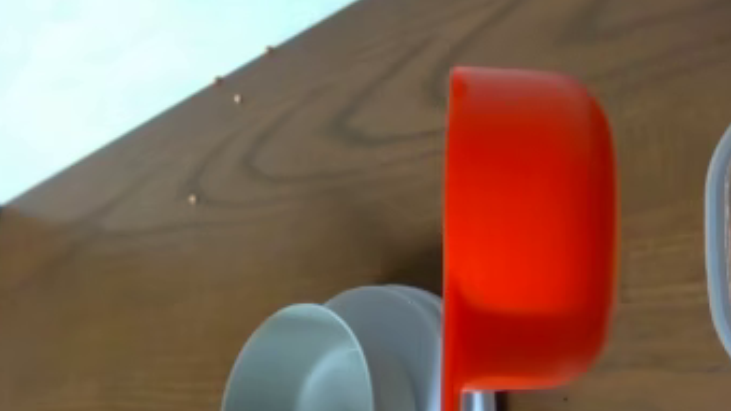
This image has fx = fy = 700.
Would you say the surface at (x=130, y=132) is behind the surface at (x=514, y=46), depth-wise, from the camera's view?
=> Yes.
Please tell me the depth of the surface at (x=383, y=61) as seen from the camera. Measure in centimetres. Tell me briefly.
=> Looks like 51.1 centimetres.
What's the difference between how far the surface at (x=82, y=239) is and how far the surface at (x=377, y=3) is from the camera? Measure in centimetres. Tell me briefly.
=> I'd say 26.3 centimetres.
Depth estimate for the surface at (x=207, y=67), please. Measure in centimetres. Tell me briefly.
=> It's about 66.1 centimetres away.
